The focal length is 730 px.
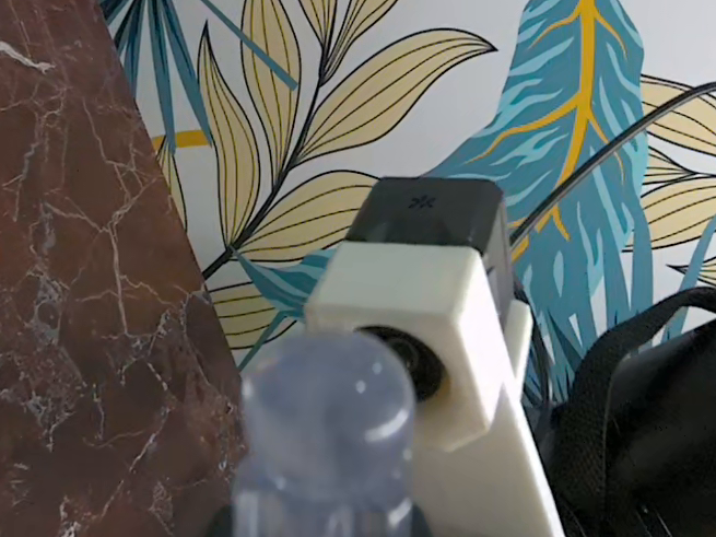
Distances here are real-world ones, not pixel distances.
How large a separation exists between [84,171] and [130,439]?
192 millimetres

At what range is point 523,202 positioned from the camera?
0.716 metres

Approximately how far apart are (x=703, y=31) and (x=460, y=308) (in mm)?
632

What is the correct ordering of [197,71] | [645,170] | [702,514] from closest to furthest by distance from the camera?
[702,514], [645,170], [197,71]

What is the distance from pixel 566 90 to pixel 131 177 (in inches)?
16.05

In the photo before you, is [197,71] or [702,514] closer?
[702,514]

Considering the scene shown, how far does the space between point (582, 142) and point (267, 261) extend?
0.332m

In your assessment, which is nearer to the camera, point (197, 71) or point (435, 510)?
point (435, 510)

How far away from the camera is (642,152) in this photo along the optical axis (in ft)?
2.258

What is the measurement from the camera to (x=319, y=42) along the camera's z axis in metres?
0.714

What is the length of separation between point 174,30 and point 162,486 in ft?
1.380

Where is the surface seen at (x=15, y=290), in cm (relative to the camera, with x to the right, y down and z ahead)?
(-21.2, 1.1, 45.2)

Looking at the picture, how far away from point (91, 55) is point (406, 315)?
1.914 feet

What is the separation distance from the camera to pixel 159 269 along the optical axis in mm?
639

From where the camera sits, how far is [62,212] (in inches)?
20.61

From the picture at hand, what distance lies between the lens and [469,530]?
0.593ft

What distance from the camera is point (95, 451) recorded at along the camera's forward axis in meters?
0.485

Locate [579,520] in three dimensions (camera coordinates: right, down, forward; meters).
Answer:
(0.062, 0.064, 0.230)

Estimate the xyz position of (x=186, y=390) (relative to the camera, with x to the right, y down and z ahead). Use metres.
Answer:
(-0.142, 0.089, 0.623)

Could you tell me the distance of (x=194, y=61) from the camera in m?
0.739

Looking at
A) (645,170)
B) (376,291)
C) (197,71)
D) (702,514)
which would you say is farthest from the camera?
(197,71)

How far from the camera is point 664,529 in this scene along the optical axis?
0.227 metres
